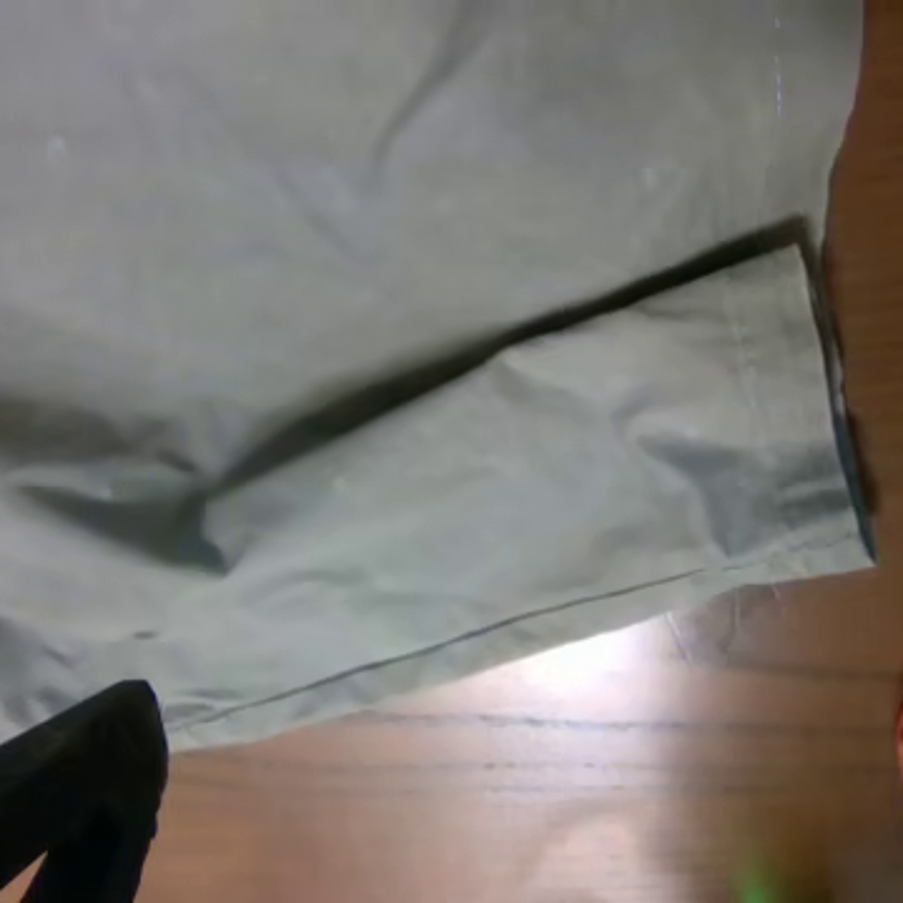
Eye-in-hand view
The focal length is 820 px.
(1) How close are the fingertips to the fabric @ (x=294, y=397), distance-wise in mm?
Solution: 160 millimeters.
